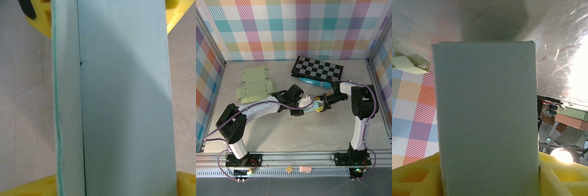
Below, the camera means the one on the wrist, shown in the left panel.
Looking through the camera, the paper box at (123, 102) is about 8 cm away.
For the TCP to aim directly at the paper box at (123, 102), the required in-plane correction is 0 cm to the right and 4 cm up.
